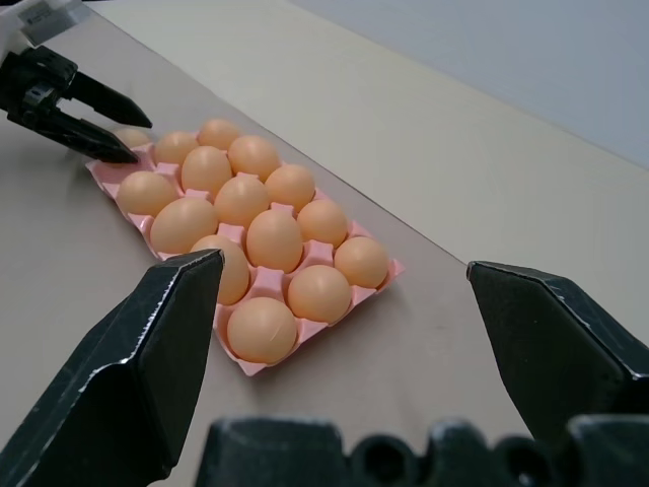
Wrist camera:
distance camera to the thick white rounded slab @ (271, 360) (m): Not in this picture
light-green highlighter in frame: No
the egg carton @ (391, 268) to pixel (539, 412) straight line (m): 0.218
